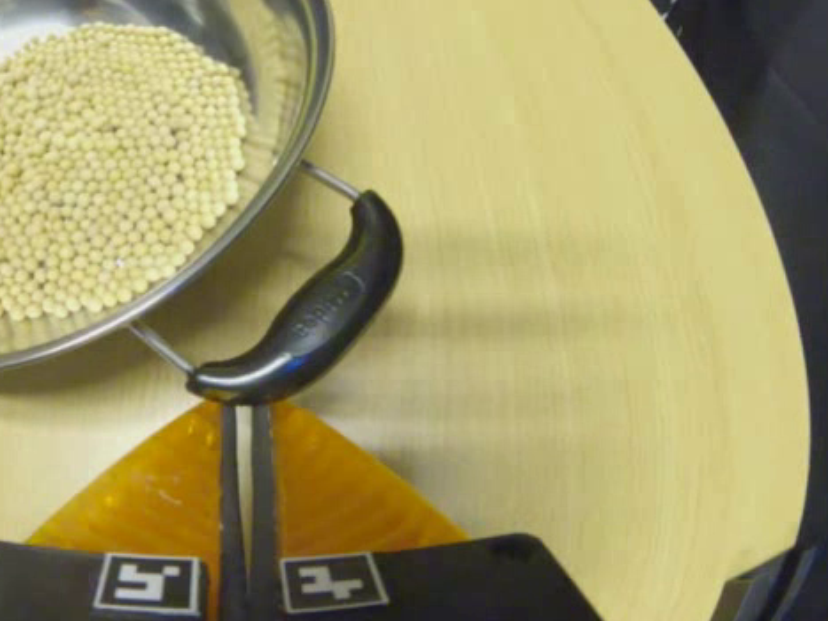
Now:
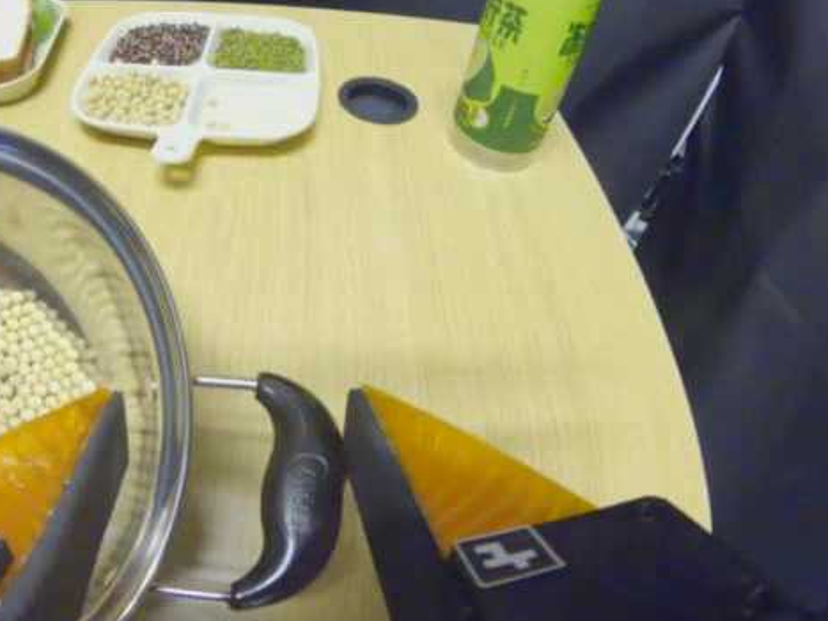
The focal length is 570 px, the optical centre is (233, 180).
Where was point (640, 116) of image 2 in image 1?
out of view
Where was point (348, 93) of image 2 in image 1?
out of view
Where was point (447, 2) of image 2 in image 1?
out of view
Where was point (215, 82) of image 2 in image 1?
out of view
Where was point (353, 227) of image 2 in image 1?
out of view
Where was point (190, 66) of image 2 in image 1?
out of view
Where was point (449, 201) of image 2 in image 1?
out of view
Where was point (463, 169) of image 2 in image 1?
out of view
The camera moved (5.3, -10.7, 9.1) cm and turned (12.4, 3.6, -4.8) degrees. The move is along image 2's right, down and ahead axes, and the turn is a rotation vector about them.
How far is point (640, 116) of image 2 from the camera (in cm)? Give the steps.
Same point in image 1: out of view, so can't triangulate
Depth by eye ≈ 62.5 cm
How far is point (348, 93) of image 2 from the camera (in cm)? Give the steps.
Same point in image 1: out of view, so can't triangulate
Depth by eye ≈ 37.6 cm
